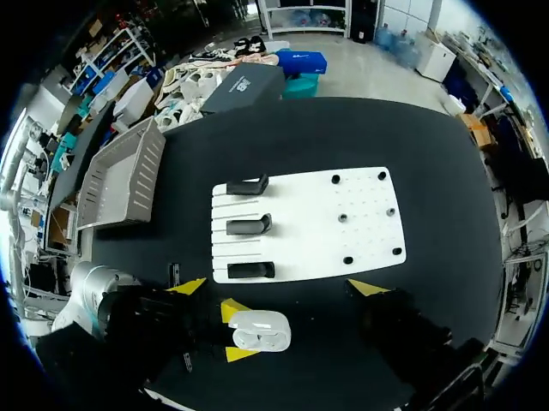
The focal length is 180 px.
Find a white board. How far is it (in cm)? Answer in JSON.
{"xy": [307, 243], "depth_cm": 25.1}
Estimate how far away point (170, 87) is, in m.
0.643
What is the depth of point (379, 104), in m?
0.303
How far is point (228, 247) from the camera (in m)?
0.265
